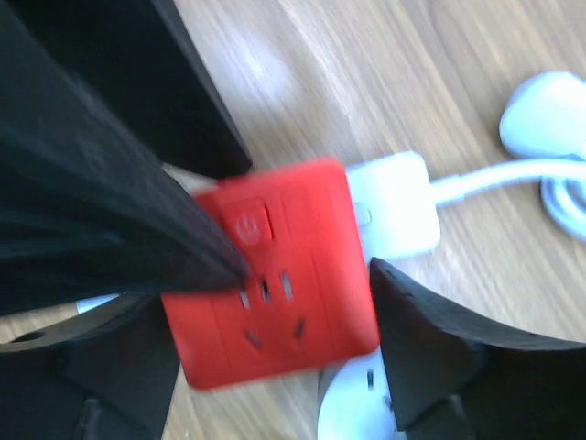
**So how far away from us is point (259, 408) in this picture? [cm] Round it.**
20 cm

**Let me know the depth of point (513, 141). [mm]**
170 mm

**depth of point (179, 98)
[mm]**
91 mm

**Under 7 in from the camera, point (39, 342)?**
yes

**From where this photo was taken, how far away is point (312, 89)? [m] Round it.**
0.19 m

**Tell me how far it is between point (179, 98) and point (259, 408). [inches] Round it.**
7 in

